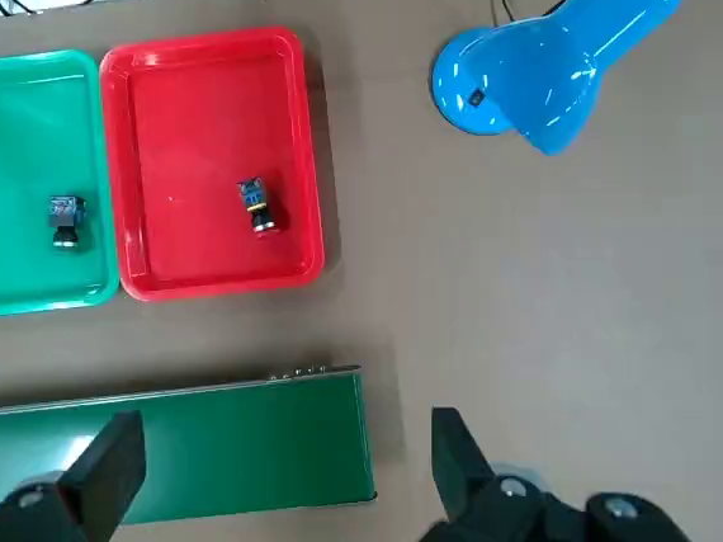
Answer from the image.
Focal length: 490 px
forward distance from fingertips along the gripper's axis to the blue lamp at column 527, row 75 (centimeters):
20.5
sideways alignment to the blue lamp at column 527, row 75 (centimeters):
15.4 to the right
